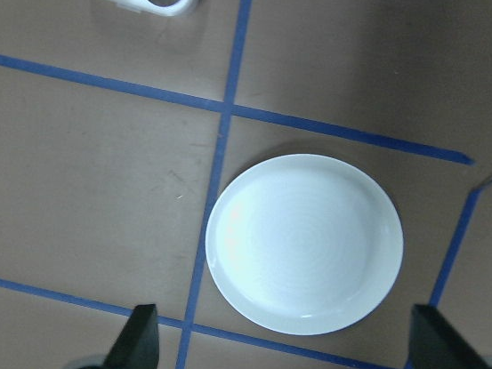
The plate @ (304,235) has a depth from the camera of 16.0 inches.
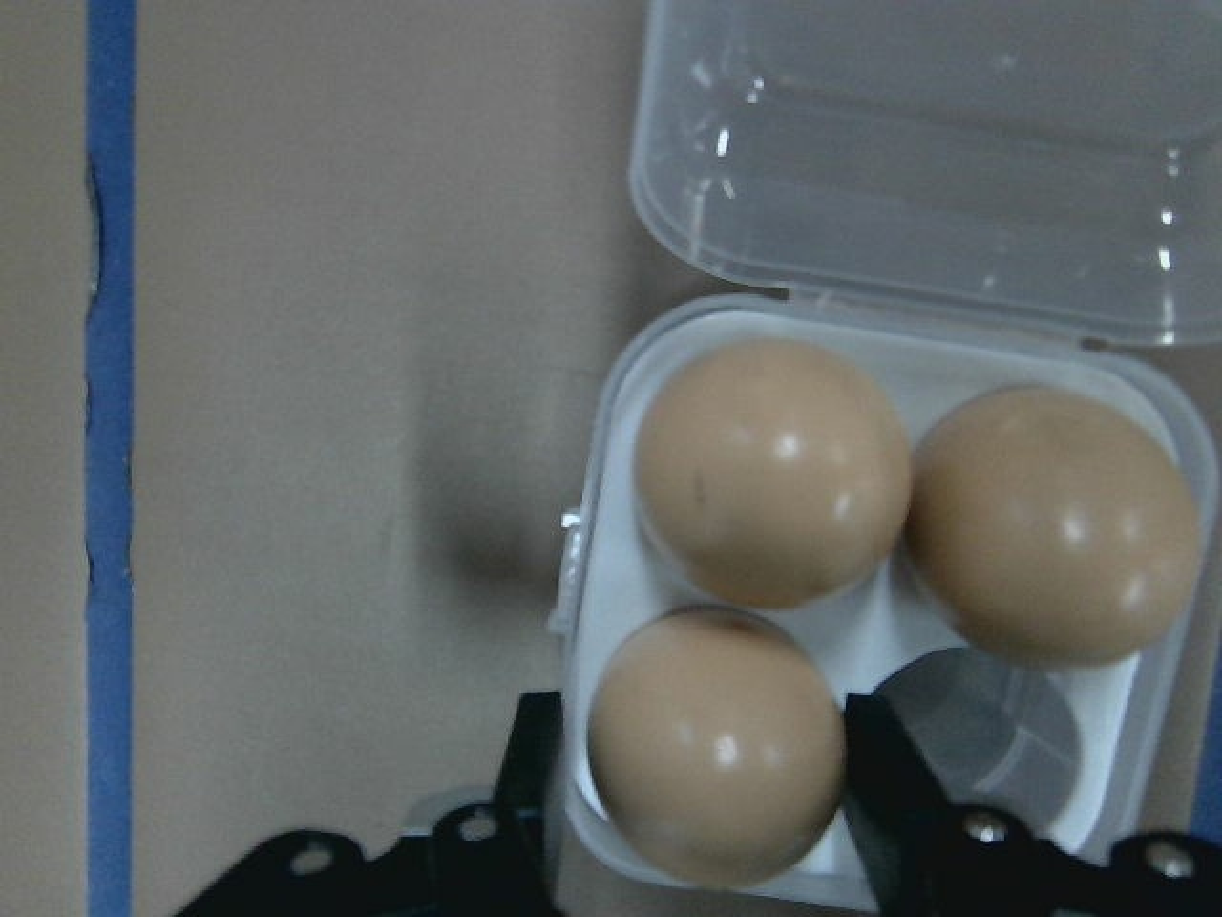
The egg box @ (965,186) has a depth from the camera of 6.9 inches.
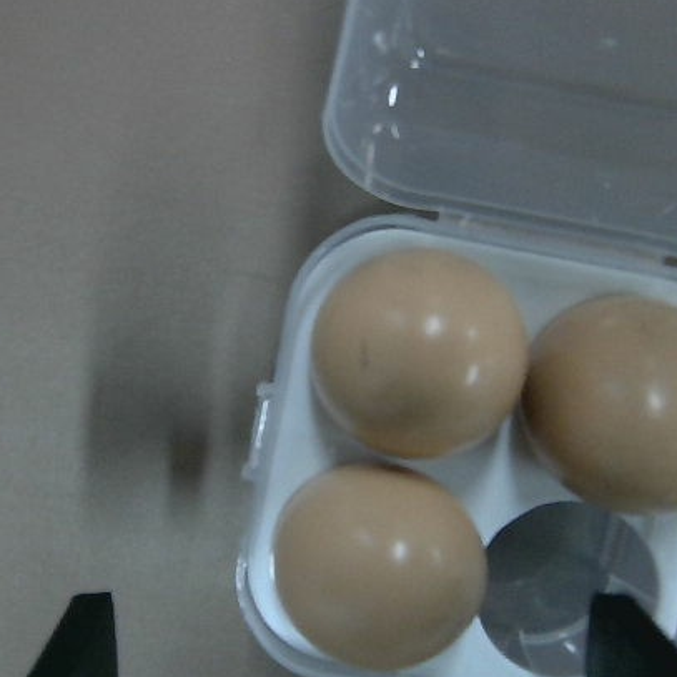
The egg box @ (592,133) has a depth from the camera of 7.6 inches.
